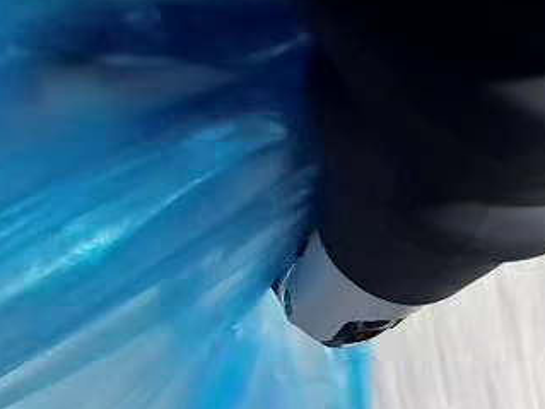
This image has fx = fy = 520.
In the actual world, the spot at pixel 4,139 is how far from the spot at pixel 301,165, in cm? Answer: roughly 4.2 cm
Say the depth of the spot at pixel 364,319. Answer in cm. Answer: roughly 9.4 cm
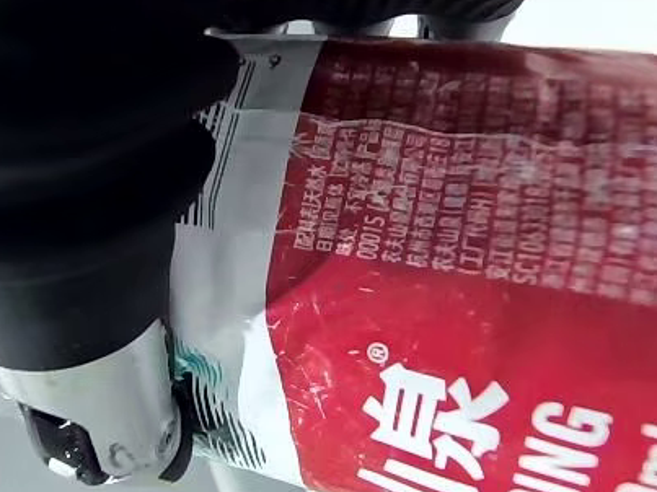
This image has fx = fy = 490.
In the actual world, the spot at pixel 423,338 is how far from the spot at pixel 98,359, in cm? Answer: roughly 4.1 cm
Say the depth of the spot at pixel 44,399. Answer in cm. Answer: roughly 6.2 cm
